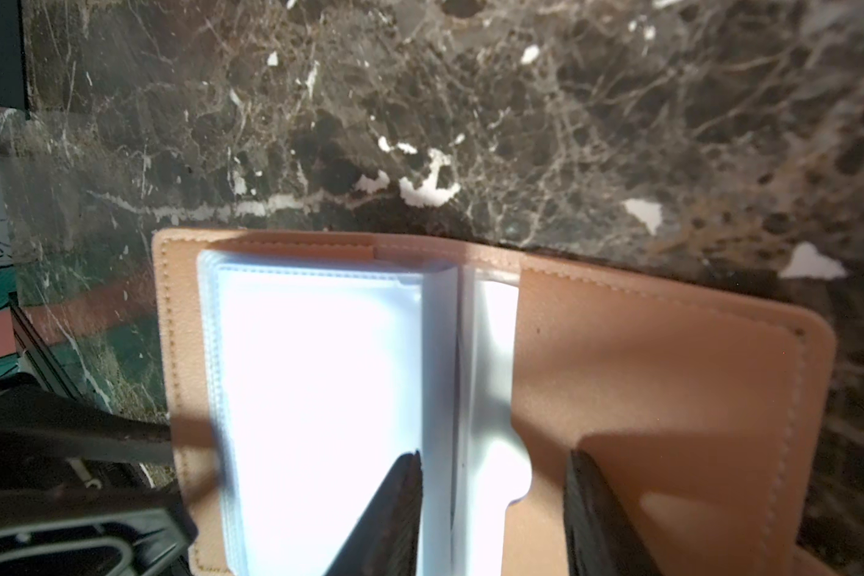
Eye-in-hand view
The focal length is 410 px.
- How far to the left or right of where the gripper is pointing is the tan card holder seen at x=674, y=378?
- right 3.6 cm
